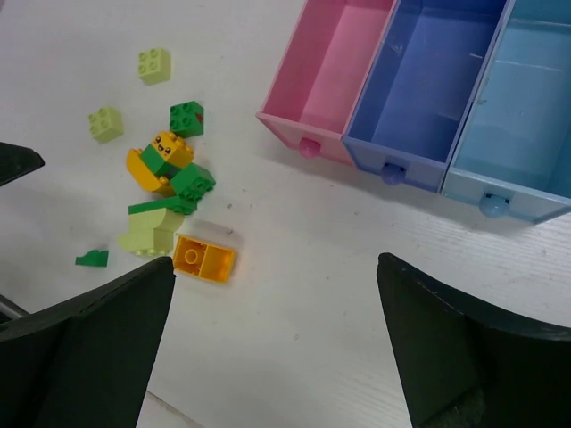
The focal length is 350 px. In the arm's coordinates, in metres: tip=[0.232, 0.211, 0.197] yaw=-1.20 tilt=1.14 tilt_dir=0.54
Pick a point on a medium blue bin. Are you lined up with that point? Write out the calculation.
Medium blue bin: pixel (421, 86)
Where the gripper would land if lowered straight down: (349, 282)
Error right in the image: about 0.075 m
Error up in the image: about 0.169 m
Image right, in the arm's axes = (cos(yaw), sin(yaw)) = (cos(-1.20), sin(-1.20)) = (0.362, -0.932)
Image up, in the arm's axes = (-sin(yaw), cos(yaw)) = (0.932, 0.362)
Move = error right * image right + error up * image up = 0.075 * (0.362, -0.932) + 0.169 * (0.932, 0.362) = (0.185, -0.009) m
New position = tip + move = (0.232, 0.211) + (0.185, -0.009) = (0.417, 0.202) m
Distance to move = sqrt(0.185^2 + (-0.009)^2) = 0.185 m
Lined up (within 0.02 m)? 0.185 >= 0.02, so no
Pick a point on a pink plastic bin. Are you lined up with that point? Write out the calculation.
Pink plastic bin: pixel (322, 75)
Where the gripper would land if lowered straight down: (349, 282)
Error right in the image: about -0.013 m
Error up in the image: about 0.200 m
Image right, in the arm's axes = (cos(yaw), sin(yaw)) = (cos(-1.20), sin(-1.20)) = (0.362, -0.932)
Image up, in the arm's axes = (-sin(yaw), cos(yaw)) = (0.932, 0.362)
Move = error right * image right + error up * image up = -0.013 * (0.362, -0.932) + 0.200 * (0.932, 0.362) = (0.182, 0.085) m
New position = tip + move = (0.232, 0.211) + (0.182, 0.085) = (0.414, 0.296) m
Distance to move = sqrt(0.182^2 + 0.085^2) = 0.201 m
Lined up (within 0.02 m)? 0.201 >= 0.02, so no
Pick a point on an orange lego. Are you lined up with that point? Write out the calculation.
Orange lego: pixel (205, 260)
Where the gripper would land if lowered straight down: (349, 282)
Error right in the image: about -0.120 m
Error up in the image: about 0.021 m
Image right, in the arm's axes = (cos(yaw), sin(yaw)) = (cos(-1.20), sin(-1.20)) = (0.362, -0.932)
Image up, in the arm's axes = (-sin(yaw), cos(yaw)) = (0.932, 0.362)
Move = error right * image right + error up * image up = -0.120 * (0.362, -0.932) + 0.021 * (0.932, 0.362) = (-0.024, 0.119) m
New position = tip + move = (0.232, 0.211) + (-0.024, 0.119) = (0.208, 0.330) m
Distance to move = sqrt((-0.024)^2 + 0.119^2) = 0.121 m
Lined up (within 0.02 m)? 0.121 >= 0.02, so no
